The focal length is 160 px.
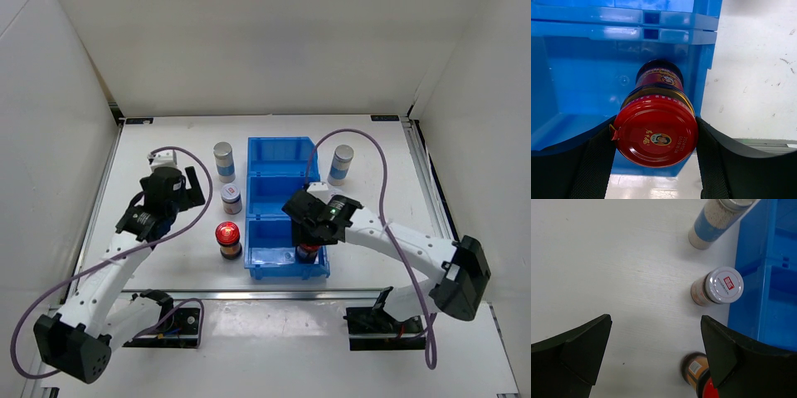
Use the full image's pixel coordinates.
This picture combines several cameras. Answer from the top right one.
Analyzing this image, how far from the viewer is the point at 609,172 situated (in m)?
0.12

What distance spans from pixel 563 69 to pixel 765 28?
0.966ft

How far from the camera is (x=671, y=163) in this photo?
0.13 meters

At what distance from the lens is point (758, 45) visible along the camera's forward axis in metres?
0.23

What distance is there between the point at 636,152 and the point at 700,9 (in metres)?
0.17

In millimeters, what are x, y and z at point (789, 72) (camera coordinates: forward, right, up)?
(246, 192, 45)

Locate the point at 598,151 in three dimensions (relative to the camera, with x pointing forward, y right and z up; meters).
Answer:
(0.101, -0.041, -0.031)

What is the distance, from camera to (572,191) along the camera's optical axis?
75mm

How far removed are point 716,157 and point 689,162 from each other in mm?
242

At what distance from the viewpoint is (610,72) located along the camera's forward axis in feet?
0.80

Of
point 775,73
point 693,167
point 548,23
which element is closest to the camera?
point 548,23

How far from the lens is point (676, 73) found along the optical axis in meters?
0.20

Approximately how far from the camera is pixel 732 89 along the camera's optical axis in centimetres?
25.7

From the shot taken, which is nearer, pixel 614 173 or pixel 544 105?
pixel 614 173

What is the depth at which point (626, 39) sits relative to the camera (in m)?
0.12

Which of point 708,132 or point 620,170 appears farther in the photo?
point 620,170

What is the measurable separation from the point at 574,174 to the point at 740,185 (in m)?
0.07
